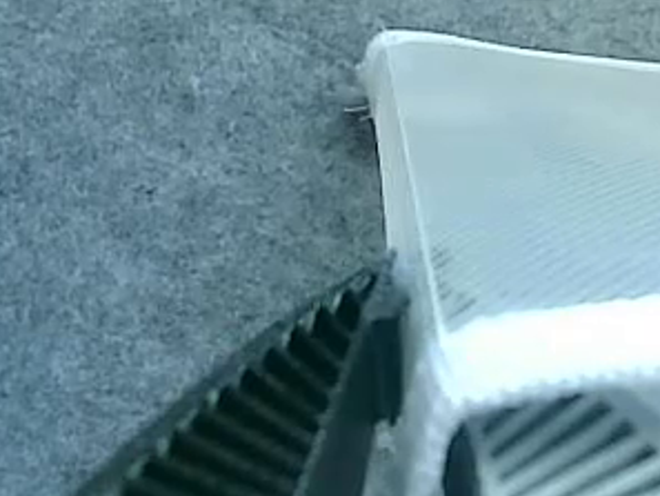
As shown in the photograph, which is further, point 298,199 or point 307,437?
point 298,199

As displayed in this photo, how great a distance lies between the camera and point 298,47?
309 mm

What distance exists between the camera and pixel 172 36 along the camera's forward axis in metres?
0.312

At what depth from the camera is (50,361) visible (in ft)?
0.943

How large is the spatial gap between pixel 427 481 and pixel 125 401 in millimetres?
185

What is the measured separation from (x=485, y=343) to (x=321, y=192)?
19.1cm

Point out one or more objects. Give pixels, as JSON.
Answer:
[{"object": "white mesh pouch", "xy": [630, 187]}]

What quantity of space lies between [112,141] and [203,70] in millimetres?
34

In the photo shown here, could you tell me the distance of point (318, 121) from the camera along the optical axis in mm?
303

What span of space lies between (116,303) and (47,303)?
0.019m

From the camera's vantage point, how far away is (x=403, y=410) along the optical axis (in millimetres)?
118

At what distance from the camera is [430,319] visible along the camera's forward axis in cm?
11.8

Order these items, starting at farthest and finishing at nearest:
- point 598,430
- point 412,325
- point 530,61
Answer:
1. point 530,61
2. point 412,325
3. point 598,430

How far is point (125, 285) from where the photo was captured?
292mm

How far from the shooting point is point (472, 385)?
0.343 feet

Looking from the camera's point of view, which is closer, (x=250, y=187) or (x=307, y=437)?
(x=307, y=437)

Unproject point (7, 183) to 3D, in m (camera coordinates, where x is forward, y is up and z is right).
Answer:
(0.302, 0.019, -0.092)

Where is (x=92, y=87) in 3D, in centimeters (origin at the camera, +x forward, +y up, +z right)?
(30.9, 4.8, -7.1)
